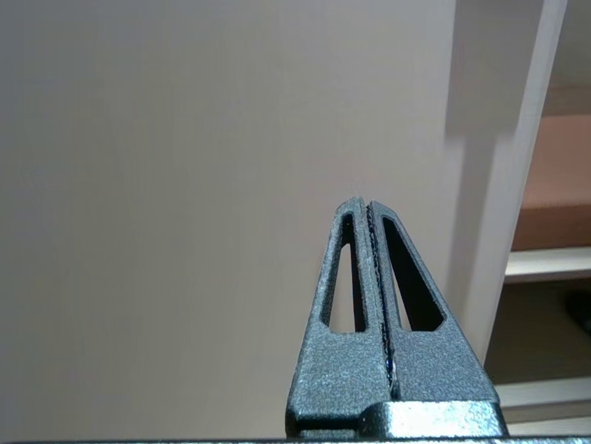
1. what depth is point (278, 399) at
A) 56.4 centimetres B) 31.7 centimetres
A
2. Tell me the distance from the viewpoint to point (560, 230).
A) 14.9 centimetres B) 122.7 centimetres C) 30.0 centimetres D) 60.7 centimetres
D
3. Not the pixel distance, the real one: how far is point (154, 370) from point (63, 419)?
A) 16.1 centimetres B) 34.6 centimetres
A
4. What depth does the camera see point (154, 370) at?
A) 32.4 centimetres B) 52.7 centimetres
B
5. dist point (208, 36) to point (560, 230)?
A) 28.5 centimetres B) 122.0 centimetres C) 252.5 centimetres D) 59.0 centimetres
D
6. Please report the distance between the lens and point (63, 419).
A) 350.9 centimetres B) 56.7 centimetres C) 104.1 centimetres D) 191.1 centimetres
B
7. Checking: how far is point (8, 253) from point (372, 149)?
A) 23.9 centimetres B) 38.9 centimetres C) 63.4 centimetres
B
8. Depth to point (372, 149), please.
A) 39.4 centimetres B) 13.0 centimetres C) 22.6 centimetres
A
